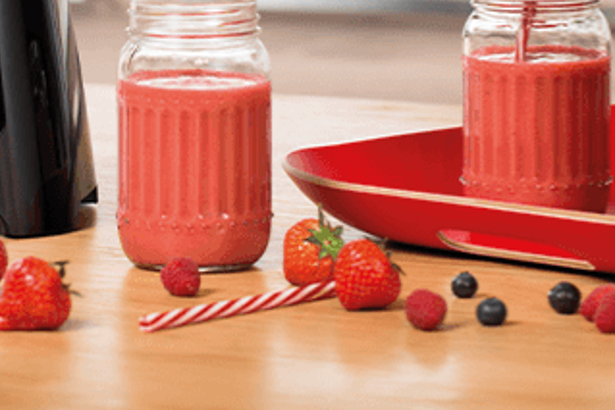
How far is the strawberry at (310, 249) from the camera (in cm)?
195.2
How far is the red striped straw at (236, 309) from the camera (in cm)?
191.6
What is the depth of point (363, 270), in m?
1.92
